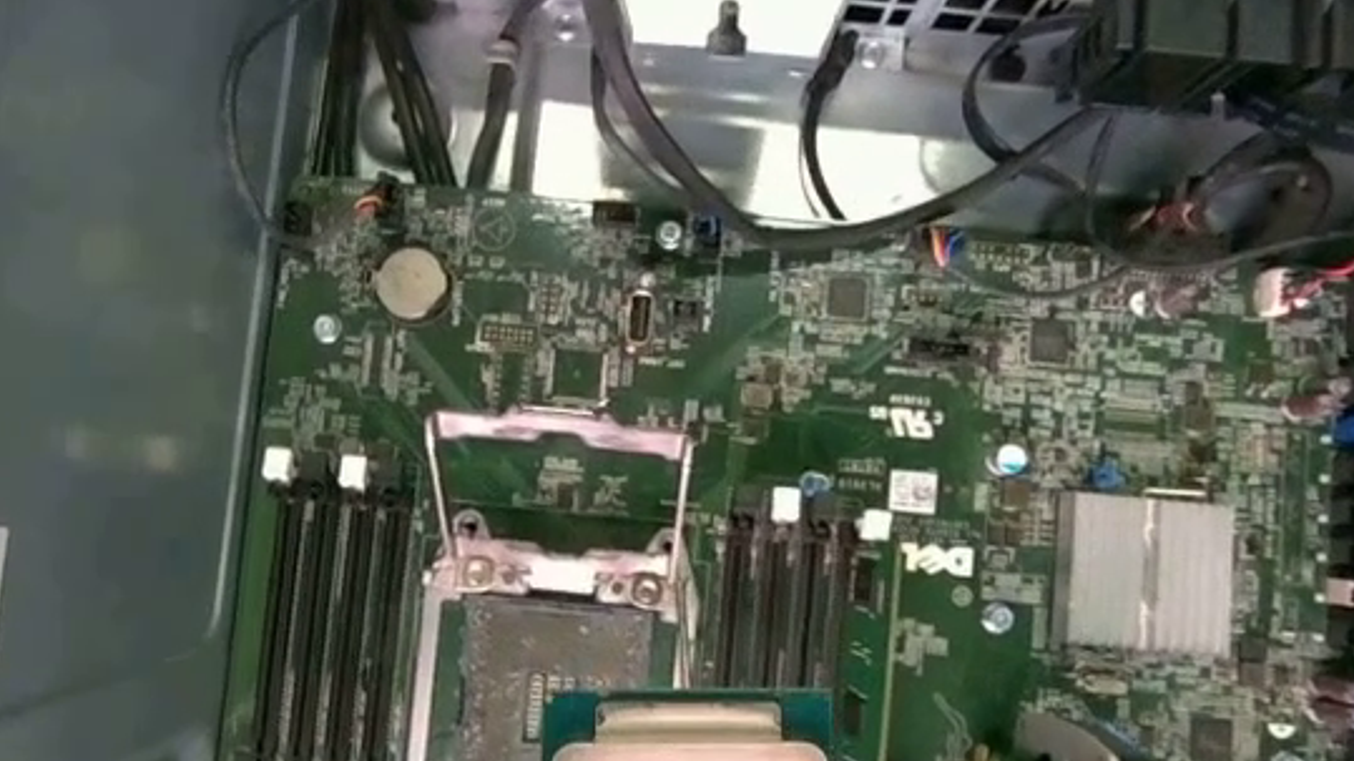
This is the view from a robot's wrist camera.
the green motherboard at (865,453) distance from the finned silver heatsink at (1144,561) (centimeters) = 8
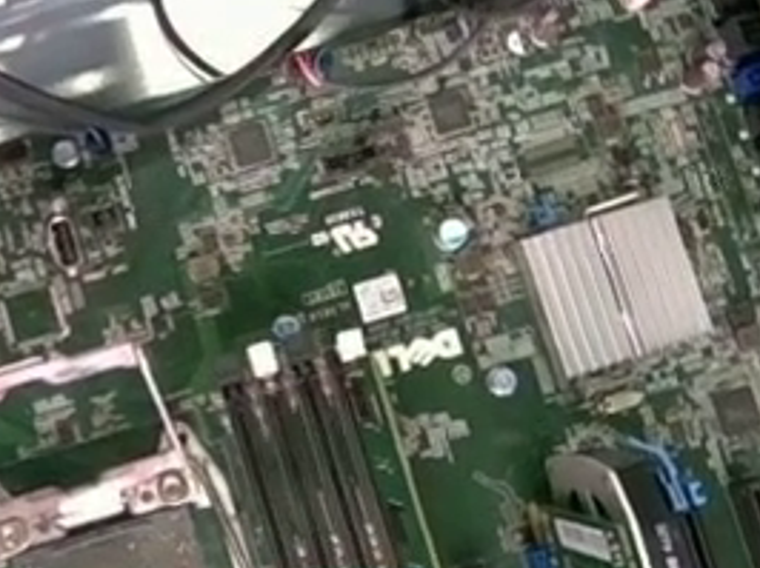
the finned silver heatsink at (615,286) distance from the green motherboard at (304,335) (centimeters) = 9
